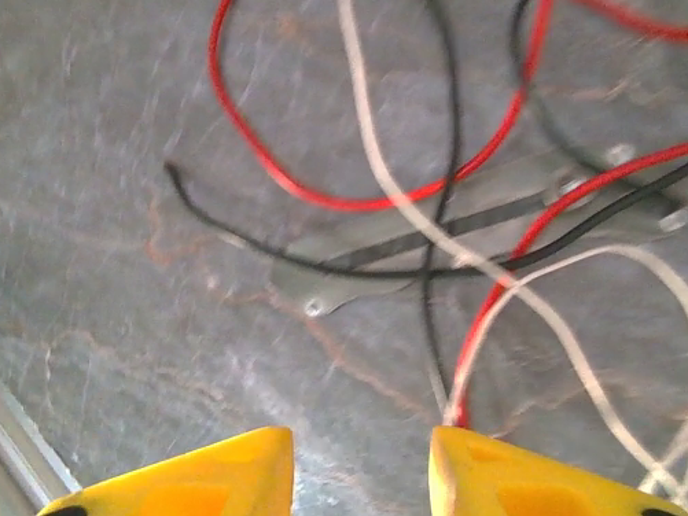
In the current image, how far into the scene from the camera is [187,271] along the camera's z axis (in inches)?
8.17

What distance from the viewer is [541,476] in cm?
7.1

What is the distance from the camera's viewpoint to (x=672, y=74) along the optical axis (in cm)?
16.6

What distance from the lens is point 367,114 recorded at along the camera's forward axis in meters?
0.193

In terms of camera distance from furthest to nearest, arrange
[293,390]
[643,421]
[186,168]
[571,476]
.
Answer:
[186,168], [293,390], [643,421], [571,476]

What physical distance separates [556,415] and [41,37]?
0.853ft

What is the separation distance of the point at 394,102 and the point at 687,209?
0.331 ft

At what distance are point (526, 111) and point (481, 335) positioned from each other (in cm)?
7.6

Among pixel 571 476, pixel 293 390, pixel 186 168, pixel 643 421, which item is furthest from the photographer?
pixel 186 168

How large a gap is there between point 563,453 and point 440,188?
9.3 cm

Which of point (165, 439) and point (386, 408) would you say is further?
point (165, 439)

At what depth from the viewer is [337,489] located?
0.183 metres

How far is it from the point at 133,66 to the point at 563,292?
0.190 meters

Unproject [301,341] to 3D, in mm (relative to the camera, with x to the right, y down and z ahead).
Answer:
(-15, 29, 192)

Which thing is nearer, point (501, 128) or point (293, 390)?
point (501, 128)

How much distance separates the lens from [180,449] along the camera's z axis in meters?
0.201

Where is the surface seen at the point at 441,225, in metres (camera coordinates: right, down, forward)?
(0.033, -0.011, 0.179)

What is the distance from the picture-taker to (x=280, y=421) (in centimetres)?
19.1

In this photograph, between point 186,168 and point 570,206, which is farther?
point 186,168

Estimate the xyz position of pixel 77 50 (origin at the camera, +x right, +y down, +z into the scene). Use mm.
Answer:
(-115, -90, 233)

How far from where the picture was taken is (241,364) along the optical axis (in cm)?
19.8

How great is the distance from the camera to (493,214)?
0.573 ft

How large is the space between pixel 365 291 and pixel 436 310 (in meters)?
0.025
